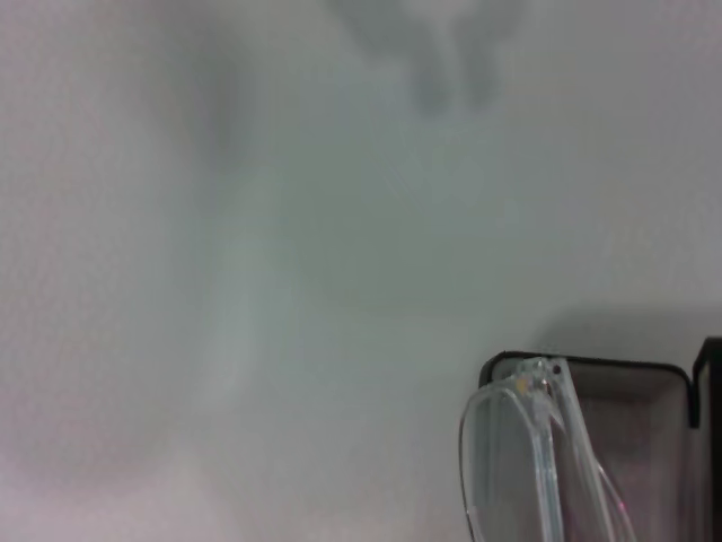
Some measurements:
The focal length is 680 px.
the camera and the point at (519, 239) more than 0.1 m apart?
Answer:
Yes.
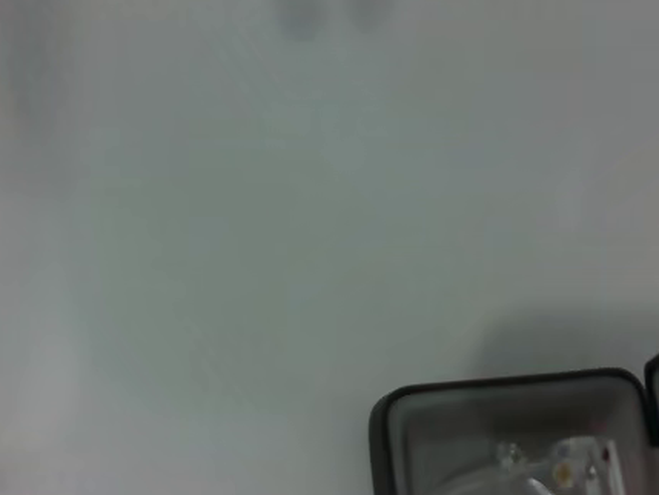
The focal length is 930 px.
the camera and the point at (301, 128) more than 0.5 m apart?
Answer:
No.
